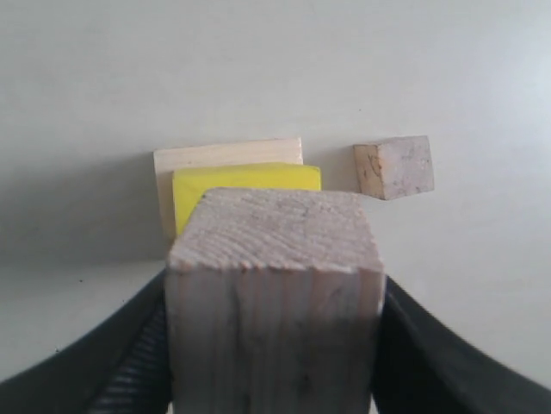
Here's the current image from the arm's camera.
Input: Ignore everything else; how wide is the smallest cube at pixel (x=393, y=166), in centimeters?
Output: 5.1 centimeters wide.
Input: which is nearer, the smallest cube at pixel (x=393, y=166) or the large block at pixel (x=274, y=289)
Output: The closer one is the large block.
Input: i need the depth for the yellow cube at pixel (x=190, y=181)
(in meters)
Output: I'd say 0.163 meters.
